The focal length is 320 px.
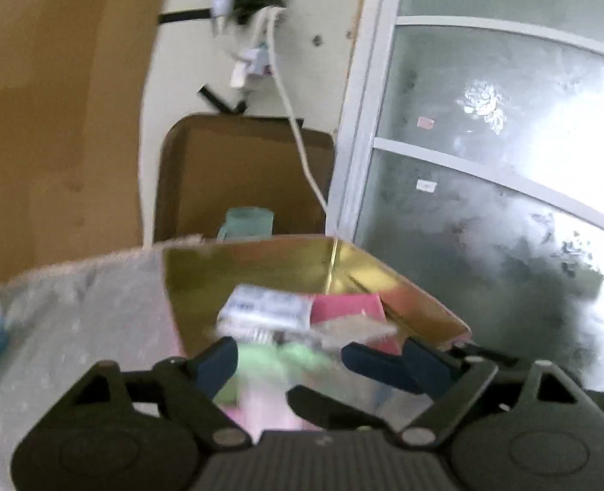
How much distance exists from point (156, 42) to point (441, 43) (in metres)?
0.477

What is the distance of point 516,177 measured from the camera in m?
0.413

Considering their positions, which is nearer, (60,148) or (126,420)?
(126,420)

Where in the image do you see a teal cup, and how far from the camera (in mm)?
(249,224), 502 mm

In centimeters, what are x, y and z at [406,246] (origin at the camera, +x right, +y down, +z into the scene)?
(20.0, 0.1, 59.3)

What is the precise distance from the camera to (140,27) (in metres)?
0.319

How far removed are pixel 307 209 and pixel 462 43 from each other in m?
0.450

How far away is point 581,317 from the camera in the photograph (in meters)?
0.348

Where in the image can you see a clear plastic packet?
(281, 358)

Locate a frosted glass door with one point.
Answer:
(508, 187)

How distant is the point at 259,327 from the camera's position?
32.7cm

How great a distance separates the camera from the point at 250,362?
27.8cm

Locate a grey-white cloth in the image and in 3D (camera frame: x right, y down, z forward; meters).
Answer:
[102, 307], at (-0.274, 0.079, 0.367)

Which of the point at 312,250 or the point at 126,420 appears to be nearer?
the point at 126,420

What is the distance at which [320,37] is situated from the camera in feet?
1.728

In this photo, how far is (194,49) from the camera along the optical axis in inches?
15.43

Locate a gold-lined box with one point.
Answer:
(251, 269)

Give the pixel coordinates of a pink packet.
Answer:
(350, 311)

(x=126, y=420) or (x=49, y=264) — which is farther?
(x=49, y=264)

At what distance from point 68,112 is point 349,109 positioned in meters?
0.519

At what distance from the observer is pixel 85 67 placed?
0.962 feet

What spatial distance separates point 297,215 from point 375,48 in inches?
15.25

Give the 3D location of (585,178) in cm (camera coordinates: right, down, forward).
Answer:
(41.6, -11.0, 32.5)
